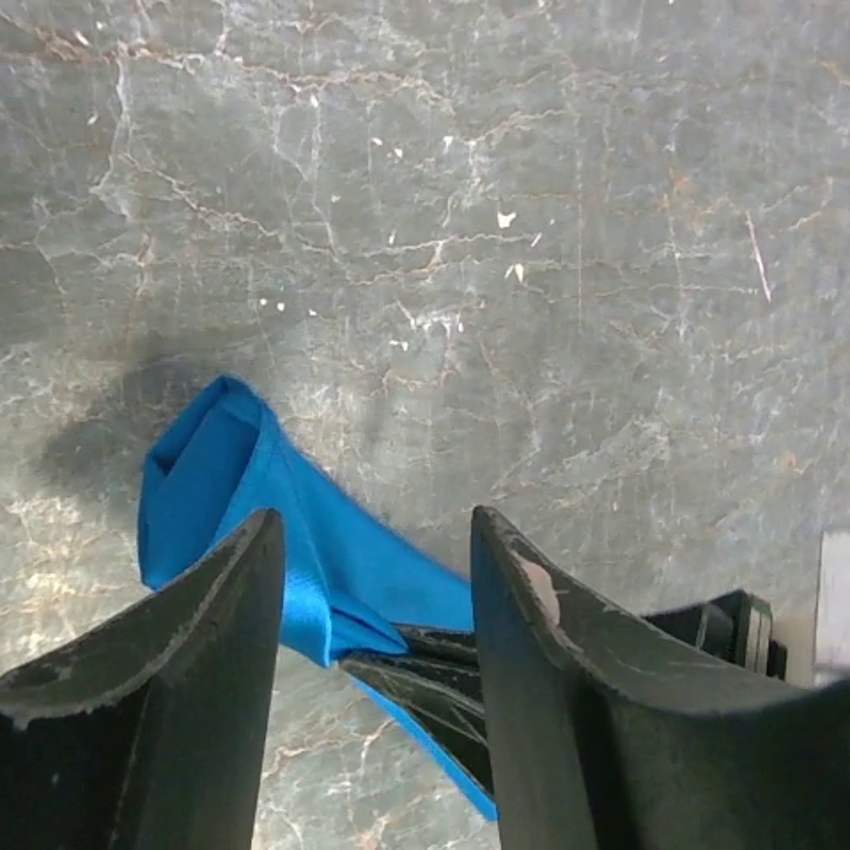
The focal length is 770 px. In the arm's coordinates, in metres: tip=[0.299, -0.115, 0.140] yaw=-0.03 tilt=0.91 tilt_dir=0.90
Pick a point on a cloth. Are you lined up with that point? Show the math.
Cloth: at (224, 468)
Where the gripper would land, going straight down: (135, 422)
Error right in the picture ≈ 0.011 m
Error up in the picture ≈ -0.009 m
Picture right, in the arm's axes = (cos(yaw), sin(yaw)) = (cos(-0.03), sin(-0.03)) = (1.000, -0.030)
Picture up, in the arm's axes = (-sin(yaw), cos(yaw)) = (0.030, 1.000)
Move = error right × picture right + error up × picture up = 0.011 × (1.000, -0.030) + (-0.009) × (0.030, 1.000) = (0.011, -0.009) m
New position = tip + move = (0.299, -0.115) + (0.011, -0.009) = (0.310, -0.124) m
Distance to move = √(0.011² + (-0.009)²) = 0.014 m
Lined up (within 0.02 m)? 0.014 < 0.02, so yes
